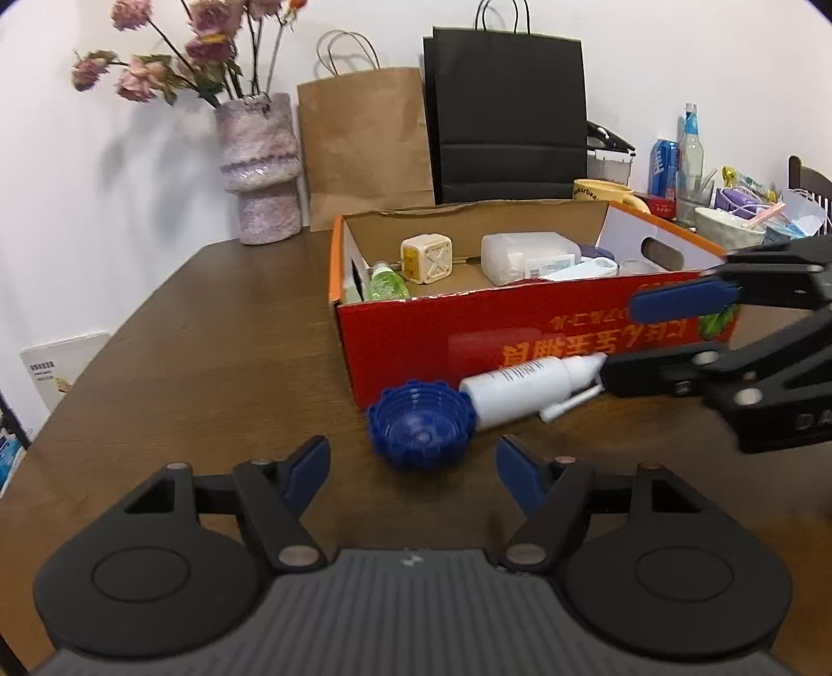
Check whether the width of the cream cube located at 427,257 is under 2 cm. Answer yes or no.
no
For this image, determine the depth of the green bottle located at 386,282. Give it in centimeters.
32.3 cm
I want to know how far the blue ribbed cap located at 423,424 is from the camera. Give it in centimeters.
18.7 cm
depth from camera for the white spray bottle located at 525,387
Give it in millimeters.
199 mm
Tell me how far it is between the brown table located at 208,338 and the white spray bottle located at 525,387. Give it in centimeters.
28.2 cm
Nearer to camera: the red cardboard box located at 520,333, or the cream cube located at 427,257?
the red cardboard box
